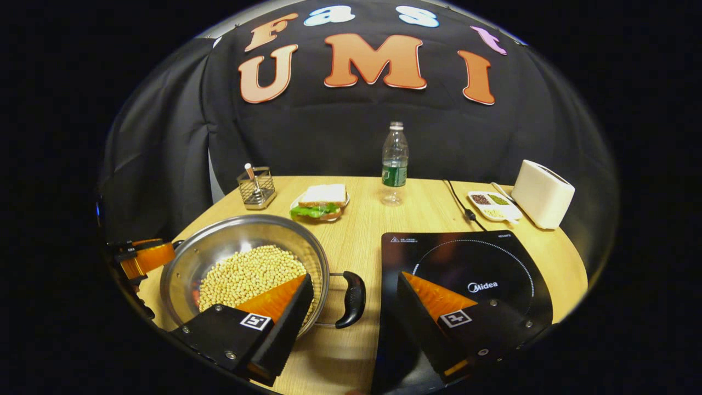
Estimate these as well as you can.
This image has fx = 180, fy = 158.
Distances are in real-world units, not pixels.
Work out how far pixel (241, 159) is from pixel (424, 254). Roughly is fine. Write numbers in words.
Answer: Thirty-five inches.
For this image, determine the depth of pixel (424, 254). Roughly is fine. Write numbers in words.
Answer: Nine inches.
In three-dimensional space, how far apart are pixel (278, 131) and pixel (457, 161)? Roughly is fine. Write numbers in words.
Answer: Thirty inches.
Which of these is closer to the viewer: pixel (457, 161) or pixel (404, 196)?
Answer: Pixel (404, 196).
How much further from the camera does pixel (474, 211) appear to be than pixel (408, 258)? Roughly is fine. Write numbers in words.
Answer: Seven inches.
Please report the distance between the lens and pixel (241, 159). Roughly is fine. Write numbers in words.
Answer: Twenty-nine inches.
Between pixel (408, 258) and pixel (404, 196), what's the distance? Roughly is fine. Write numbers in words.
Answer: Twelve inches.
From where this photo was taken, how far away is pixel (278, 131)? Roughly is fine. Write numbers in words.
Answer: Twenty-five inches.
